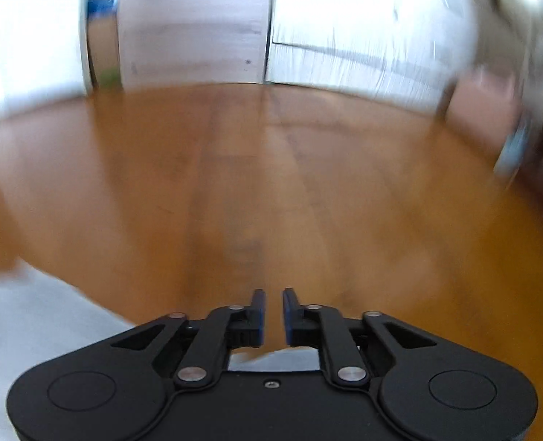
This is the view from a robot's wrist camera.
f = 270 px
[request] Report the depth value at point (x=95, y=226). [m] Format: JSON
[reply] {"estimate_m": 0.245}
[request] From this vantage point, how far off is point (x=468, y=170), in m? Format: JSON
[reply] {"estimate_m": 0.455}
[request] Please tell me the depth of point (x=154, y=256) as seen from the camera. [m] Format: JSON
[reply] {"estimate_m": 0.226}
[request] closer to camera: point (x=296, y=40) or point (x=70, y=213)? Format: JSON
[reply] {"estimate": "point (x=70, y=213)"}
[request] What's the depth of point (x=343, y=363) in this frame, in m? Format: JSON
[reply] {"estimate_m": 0.059}
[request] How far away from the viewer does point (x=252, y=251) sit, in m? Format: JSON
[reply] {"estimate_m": 0.241}
